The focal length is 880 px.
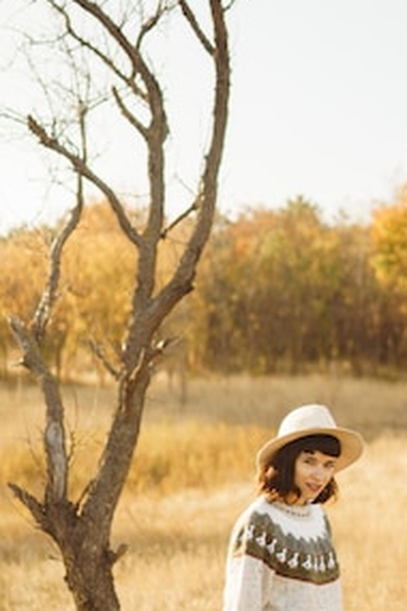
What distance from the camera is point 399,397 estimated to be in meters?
32.1

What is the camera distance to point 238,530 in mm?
2862

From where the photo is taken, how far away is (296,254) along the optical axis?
49542mm

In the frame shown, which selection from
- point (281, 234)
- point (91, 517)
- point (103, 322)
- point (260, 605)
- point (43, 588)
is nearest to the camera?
point (260, 605)

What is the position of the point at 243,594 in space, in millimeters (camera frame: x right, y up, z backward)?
(126, -927, -2728)

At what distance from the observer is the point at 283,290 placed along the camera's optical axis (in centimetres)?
4798

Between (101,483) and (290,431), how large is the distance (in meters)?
1.57

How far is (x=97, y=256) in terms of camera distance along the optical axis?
101ft

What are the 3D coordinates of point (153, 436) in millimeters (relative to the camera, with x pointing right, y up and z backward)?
(-1181, -3056, -20391)

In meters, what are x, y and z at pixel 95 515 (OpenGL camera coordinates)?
(-0.53, -1.02, -4.18)

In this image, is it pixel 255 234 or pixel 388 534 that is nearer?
pixel 388 534

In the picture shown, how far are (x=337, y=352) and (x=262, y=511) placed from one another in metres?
45.1

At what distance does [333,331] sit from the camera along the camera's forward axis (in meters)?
48.1

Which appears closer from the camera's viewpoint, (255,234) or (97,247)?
(97,247)

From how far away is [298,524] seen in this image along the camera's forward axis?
9.53 feet

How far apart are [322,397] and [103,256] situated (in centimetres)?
931

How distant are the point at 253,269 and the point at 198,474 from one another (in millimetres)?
31337

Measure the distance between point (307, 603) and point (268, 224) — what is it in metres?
58.0

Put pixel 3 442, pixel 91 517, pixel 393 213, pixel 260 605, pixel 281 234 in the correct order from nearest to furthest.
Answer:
1. pixel 260 605
2. pixel 91 517
3. pixel 3 442
4. pixel 393 213
5. pixel 281 234

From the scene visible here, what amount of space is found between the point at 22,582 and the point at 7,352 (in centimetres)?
3061

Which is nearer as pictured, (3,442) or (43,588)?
(43,588)

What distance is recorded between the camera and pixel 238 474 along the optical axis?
17.9 metres

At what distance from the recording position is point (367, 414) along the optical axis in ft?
93.0
